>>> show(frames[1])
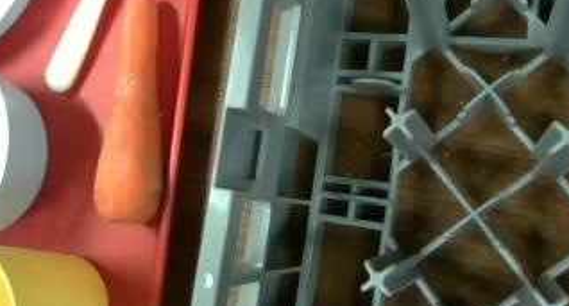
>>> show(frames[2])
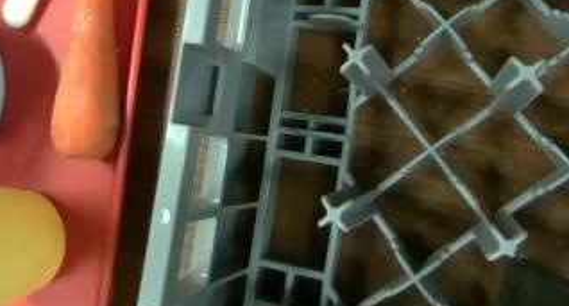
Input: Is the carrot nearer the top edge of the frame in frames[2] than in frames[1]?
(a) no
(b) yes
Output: b
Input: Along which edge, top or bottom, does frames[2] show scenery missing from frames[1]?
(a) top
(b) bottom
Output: b
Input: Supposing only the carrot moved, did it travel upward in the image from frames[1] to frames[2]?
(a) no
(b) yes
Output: b
